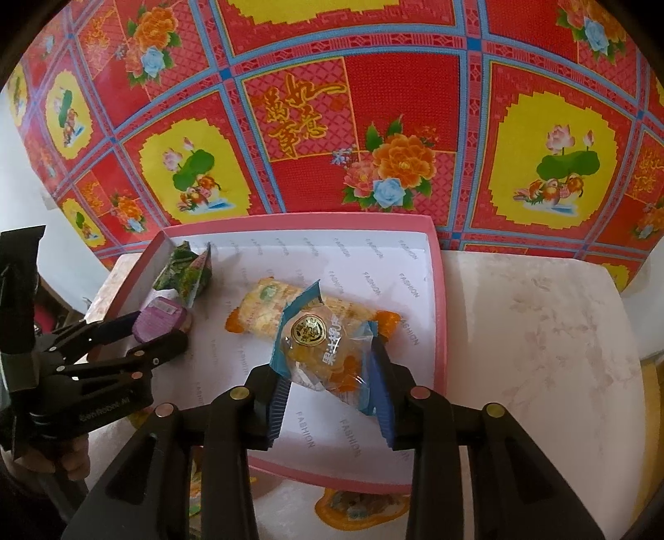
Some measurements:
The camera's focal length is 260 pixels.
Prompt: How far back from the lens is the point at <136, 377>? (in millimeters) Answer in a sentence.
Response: Seen from the camera, the point at <136, 377> lies at a depth of 101 mm.

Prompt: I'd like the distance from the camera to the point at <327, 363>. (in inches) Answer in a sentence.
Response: The range from the camera to the point at <327, 363> is 3.8 in.

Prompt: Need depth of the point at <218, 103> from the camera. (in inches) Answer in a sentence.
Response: The z-distance from the camera to the point at <218, 103> is 5.2 in.

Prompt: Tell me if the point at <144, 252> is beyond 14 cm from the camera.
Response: Yes

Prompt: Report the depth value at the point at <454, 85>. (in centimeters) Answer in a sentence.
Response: The camera sees the point at <454, 85> at a depth of 10.0 cm.

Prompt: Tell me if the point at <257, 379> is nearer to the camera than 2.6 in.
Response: No

